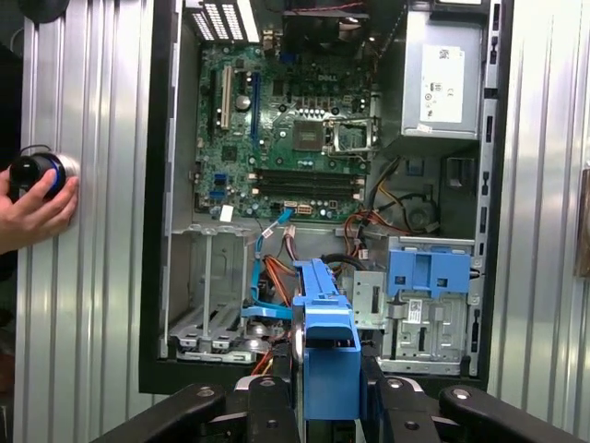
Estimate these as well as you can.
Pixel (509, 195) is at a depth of 20.9in.
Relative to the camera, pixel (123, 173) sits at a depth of 21.2in.
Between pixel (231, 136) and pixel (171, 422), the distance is 18.2in.
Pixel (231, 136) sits 20.3in from the camera.
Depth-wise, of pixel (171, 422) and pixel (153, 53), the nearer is pixel (171, 422).
